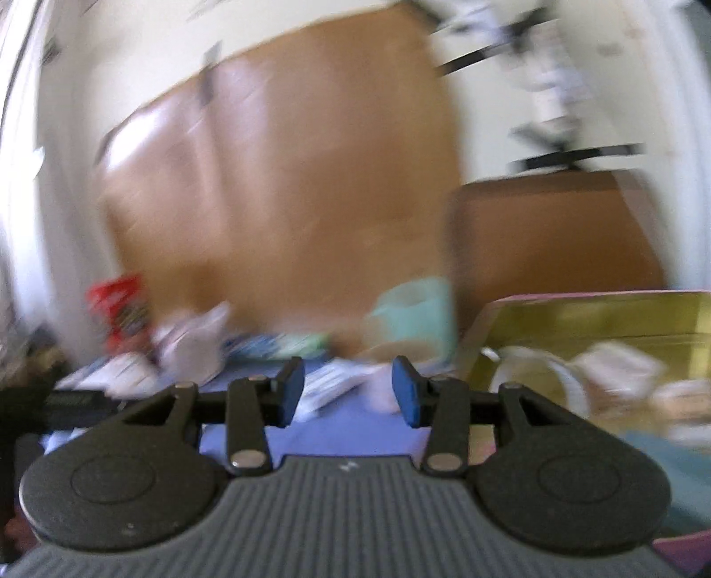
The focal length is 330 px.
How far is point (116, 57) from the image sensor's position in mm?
530

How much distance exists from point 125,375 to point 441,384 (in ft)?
1.440

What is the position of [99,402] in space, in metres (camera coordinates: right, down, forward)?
(-0.174, 0.082, 0.175)

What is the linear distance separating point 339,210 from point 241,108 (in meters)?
0.250

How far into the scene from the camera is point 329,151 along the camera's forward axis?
18.42 inches

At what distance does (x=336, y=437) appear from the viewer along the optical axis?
0.297 meters

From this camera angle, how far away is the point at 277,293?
55.6 centimetres

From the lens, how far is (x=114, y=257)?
0.646 meters

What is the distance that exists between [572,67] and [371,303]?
1.692 feet

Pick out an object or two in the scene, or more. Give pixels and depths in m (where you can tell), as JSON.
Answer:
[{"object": "pink tin", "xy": [599, 329], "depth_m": 0.314}, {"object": "white tape ring", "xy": [546, 378]}]

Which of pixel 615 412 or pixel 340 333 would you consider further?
pixel 340 333

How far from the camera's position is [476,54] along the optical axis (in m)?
0.376

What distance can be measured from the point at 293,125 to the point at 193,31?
35.1 centimetres

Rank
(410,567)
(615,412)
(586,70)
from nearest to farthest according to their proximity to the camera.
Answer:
(410,567)
(615,412)
(586,70)

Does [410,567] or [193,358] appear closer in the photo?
[410,567]

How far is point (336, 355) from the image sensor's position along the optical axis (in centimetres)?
50.3

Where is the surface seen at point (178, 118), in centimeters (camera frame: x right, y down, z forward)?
(-31.9, -31.6, 51.3)

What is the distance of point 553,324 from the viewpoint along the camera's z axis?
34.7cm
